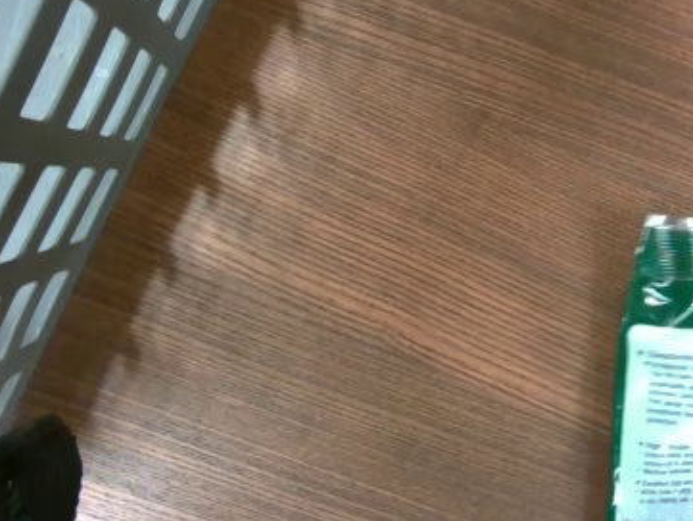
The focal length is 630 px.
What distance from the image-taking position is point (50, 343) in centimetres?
26.1

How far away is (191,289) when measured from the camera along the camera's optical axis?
10.11 inches

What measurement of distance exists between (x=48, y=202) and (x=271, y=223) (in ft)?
0.318

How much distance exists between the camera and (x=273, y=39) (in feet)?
0.817

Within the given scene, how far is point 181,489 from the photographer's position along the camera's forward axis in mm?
262

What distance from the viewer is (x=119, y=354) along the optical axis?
26.0 centimetres

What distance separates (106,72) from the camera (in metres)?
0.160

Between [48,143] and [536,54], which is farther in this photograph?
[536,54]

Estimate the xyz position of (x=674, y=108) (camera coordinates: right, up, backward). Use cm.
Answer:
(13.5, 6.2, -24.1)

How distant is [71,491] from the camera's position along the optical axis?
0.101 m

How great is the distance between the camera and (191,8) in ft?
0.659

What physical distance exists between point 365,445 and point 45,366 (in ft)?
0.432

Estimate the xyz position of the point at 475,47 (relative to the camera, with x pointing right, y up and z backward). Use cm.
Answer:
(5.2, 8.6, -24.4)

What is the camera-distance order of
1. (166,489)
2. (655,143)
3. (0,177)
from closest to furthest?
(0,177) < (655,143) < (166,489)

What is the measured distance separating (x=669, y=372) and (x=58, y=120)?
0.733ft

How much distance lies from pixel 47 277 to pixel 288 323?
0.091 meters

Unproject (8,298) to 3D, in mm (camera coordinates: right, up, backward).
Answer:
(-91, -10, -178)

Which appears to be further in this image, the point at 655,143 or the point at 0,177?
the point at 655,143

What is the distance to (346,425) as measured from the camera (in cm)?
25.7

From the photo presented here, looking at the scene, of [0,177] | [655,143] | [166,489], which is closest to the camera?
[0,177]

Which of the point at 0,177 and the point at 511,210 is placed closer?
the point at 0,177

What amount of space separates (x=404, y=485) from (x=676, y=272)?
0.141 m

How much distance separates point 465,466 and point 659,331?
9.5 cm
